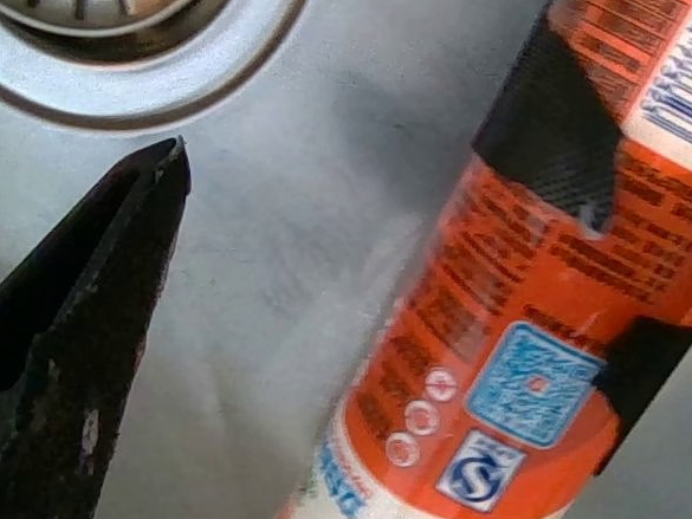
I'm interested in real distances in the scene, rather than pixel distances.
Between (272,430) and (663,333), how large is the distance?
116mm

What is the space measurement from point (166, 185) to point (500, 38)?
0.088 meters

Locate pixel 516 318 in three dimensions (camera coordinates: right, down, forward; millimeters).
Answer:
(29, 10, 131)

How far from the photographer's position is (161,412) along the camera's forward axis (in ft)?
0.708

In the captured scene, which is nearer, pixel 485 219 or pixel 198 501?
pixel 485 219

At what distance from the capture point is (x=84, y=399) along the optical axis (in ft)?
0.302

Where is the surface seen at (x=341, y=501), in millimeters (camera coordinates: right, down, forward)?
(-1, 48, 157)

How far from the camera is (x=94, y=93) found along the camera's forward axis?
0.195 m

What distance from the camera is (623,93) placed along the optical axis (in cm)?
11.6

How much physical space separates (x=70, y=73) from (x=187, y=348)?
0.076 metres

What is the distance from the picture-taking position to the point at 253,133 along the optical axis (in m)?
0.187

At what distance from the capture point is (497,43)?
16.7 centimetres

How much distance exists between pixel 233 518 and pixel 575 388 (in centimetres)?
12.6

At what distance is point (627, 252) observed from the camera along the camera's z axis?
122mm

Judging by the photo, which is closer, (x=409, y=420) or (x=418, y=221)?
(x=409, y=420)

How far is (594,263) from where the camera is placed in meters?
0.124

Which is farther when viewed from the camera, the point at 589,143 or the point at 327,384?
the point at 327,384
